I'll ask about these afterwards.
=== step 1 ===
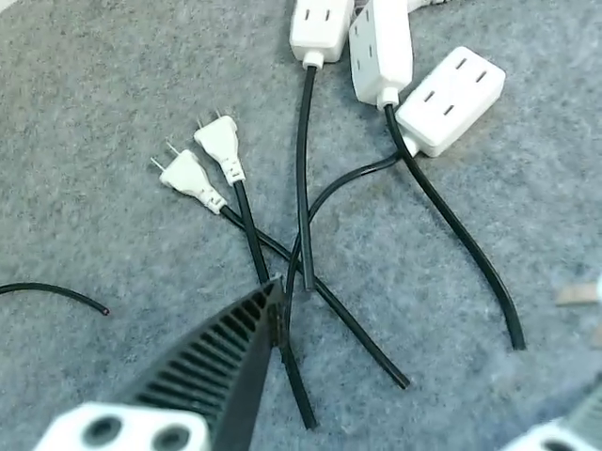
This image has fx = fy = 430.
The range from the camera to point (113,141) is 22.2 centimeters.
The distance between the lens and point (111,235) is 21.2 centimeters.
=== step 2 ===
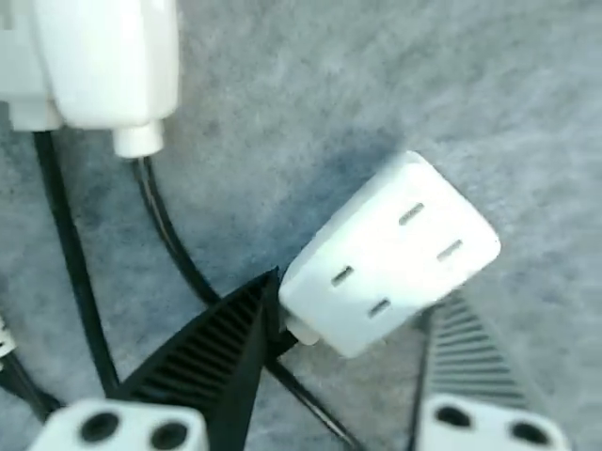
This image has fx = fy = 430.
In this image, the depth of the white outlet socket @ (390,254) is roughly 9.6 centimeters.
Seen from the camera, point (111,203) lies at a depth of 11.9 centimeters.
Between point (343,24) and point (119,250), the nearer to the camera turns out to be point (343,24).
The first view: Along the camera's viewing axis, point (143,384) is 8.7 centimeters out.
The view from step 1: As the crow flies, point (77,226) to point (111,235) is 2.0 centimeters.
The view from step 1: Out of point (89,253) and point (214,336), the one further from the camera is point (89,253).
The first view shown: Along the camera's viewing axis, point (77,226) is 21.7 centimeters out.
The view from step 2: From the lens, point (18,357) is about 14.7 centimeters away.
